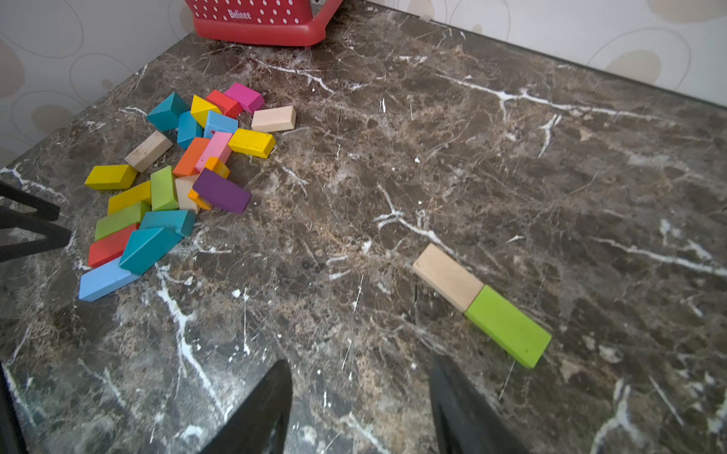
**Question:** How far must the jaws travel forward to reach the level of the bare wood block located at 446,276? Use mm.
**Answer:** 130 mm.

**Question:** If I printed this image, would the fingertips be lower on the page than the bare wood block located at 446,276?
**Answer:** Yep.

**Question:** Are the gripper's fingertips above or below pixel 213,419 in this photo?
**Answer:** Above.

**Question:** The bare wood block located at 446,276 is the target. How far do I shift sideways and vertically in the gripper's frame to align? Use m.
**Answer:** Right by 0.077 m, down by 0.058 m.

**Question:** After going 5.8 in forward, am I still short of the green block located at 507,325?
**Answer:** Nope.

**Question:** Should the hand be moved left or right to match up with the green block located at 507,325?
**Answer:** Right.

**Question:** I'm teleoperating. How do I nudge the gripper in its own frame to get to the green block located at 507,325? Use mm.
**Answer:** Right by 120 mm, down by 78 mm, forward by 94 mm.

